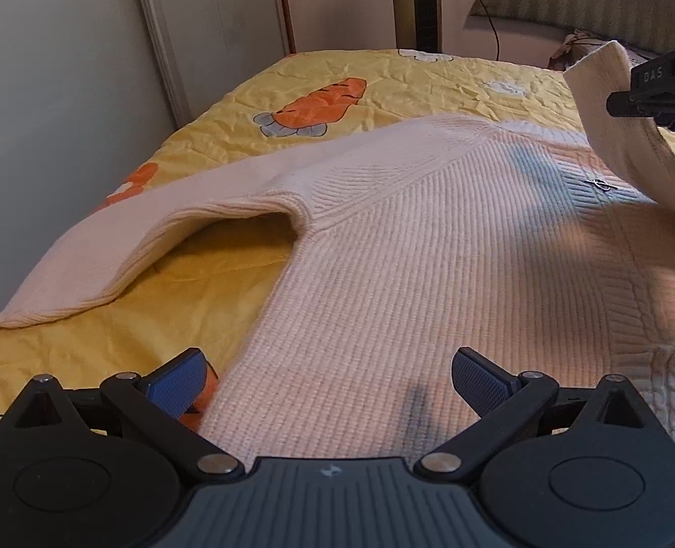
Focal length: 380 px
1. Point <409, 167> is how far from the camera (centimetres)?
30.5 centimetres
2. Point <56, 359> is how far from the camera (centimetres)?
20.5 centimetres
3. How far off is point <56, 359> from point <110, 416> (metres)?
0.183 metres
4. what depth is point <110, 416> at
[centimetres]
8.2 centimetres
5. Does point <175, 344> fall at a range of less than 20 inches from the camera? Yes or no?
yes
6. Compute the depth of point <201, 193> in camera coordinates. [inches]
12.0 inches
